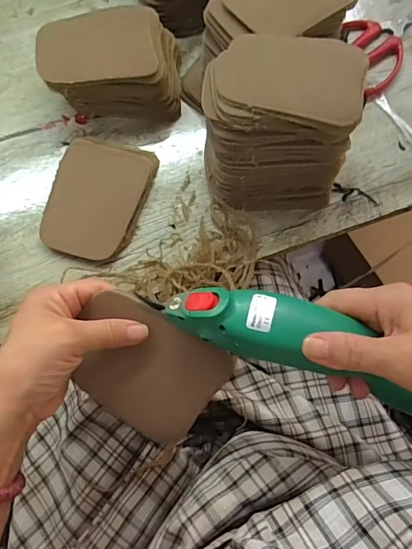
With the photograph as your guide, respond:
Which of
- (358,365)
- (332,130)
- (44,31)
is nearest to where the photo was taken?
(358,365)

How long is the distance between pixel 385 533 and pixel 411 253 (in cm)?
75.2

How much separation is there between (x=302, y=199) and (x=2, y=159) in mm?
319

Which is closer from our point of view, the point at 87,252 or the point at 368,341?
the point at 368,341

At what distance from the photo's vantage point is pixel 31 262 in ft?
1.415

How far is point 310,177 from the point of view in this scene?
42.8cm

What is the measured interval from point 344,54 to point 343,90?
0.043 m

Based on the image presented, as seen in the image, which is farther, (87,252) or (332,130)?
(87,252)

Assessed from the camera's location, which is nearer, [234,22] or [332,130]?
[332,130]

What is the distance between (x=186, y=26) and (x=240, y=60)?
186 millimetres

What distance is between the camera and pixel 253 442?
0.366 metres

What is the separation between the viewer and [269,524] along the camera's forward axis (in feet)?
0.874

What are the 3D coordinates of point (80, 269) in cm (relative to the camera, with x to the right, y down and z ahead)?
(-12.1, -0.5, 42.3)

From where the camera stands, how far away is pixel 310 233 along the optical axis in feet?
1.467

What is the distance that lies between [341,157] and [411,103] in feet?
0.537

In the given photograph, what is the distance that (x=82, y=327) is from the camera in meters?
0.291

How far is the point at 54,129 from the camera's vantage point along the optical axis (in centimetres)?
47.9

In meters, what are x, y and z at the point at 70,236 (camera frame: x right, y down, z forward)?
(-0.132, -0.037, 0.429)

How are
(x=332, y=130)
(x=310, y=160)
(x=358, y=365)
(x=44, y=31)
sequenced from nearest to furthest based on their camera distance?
(x=358, y=365), (x=332, y=130), (x=310, y=160), (x=44, y=31)

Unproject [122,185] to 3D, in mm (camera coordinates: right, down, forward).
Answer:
(-83, -89, 439)

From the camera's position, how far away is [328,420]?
1.322 feet

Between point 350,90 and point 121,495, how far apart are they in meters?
0.382

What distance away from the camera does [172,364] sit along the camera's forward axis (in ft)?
1.058
